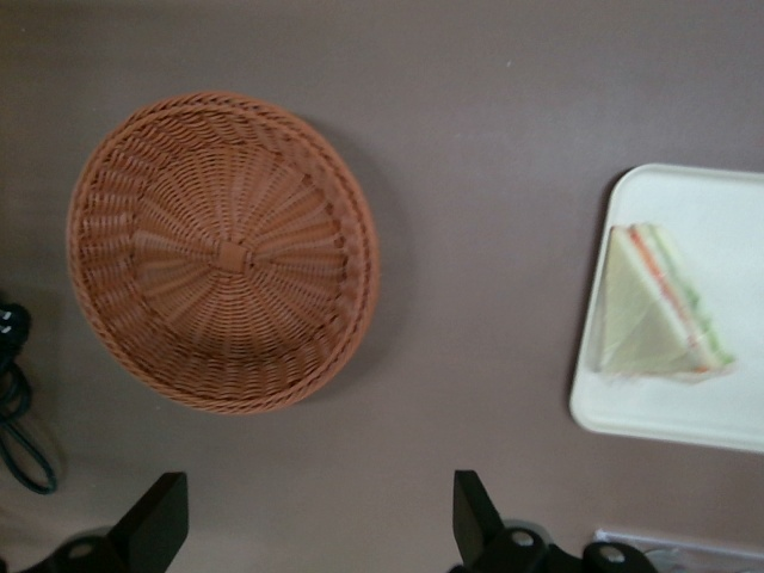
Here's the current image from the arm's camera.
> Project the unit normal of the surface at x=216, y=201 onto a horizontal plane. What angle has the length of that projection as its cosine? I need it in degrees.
89
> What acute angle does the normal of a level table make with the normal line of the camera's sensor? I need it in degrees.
12
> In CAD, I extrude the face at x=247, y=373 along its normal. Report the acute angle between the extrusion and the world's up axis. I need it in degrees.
52
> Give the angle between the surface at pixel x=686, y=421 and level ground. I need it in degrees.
2
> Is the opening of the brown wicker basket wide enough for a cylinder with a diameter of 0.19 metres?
yes
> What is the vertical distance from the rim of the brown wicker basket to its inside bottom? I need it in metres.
0.04
